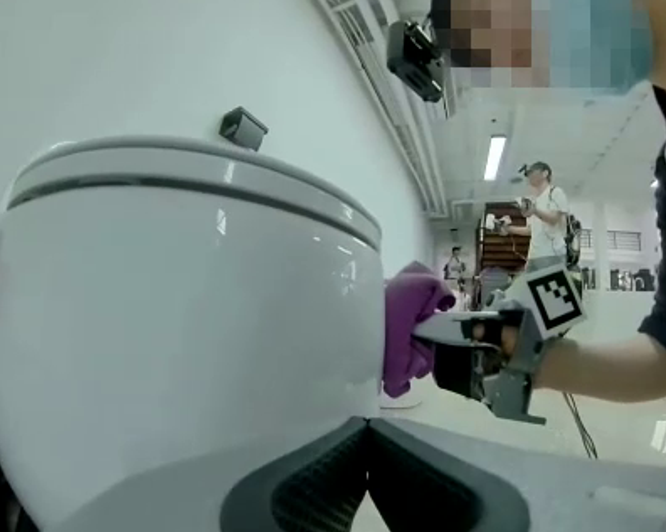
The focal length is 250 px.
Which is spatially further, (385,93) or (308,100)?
(385,93)

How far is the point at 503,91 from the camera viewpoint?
7.695ft

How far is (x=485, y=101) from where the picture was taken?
2.584 meters

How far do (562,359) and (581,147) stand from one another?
4.753 meters

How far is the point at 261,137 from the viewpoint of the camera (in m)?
1.059

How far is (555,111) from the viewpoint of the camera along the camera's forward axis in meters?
2.327

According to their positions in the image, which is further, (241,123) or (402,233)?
(402,233)

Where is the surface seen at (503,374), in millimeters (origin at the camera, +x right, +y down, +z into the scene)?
(164, 103, 198)

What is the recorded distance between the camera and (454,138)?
3413 millimetres

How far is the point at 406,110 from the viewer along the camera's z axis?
8.545ft

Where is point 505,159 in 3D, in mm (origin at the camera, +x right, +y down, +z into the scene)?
(2696, -1805, 3427)

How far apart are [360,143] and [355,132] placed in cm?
13.4

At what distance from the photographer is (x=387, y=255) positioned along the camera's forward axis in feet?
9.379

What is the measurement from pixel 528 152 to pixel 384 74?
2.755 m

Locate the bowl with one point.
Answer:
(184, 322)

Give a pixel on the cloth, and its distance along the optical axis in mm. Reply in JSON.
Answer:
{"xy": [407, 322], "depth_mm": 233}

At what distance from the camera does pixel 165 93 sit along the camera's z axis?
75.9 cm

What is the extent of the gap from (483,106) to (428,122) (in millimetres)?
814

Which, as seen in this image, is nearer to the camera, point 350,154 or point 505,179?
point 350,154
